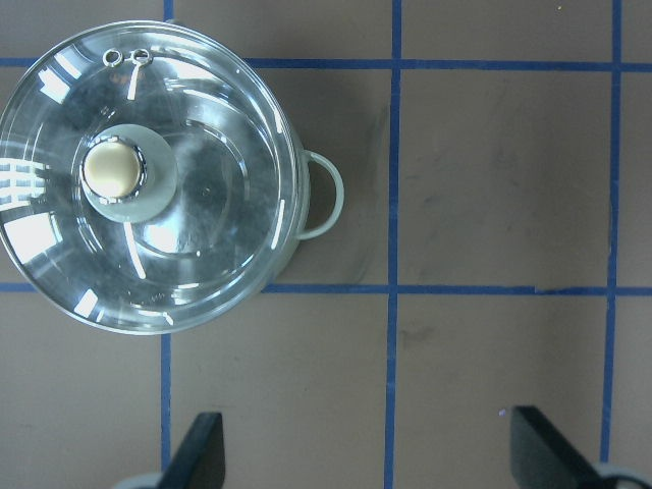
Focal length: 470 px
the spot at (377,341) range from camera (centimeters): 50.5
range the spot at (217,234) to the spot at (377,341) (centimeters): 20.4
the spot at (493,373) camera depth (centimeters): 50.7
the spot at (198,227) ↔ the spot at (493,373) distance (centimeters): 34.3
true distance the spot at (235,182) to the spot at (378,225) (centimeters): 15.6
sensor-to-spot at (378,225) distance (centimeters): 50.0
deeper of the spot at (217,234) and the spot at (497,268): spot at (497,268)
